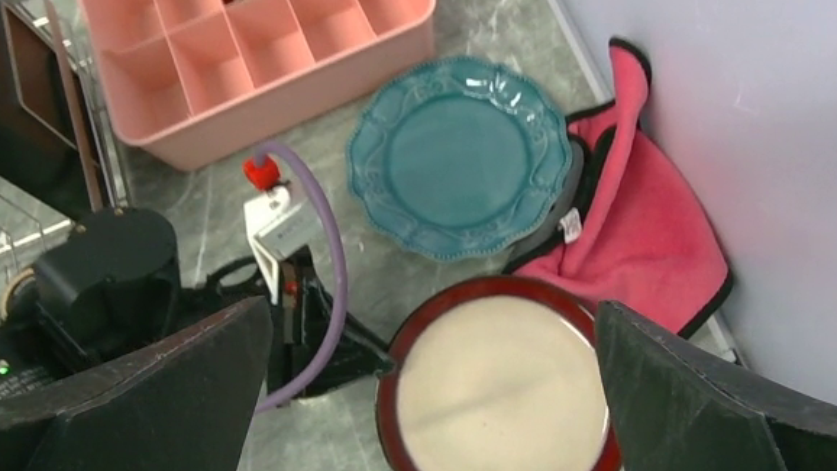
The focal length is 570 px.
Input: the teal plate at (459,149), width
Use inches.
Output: 7.8 in
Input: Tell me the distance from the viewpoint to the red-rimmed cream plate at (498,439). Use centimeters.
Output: 47.0 cm
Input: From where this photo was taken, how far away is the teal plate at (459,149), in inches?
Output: 21.4 in
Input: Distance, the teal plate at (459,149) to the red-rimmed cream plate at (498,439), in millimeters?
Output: 263 mm
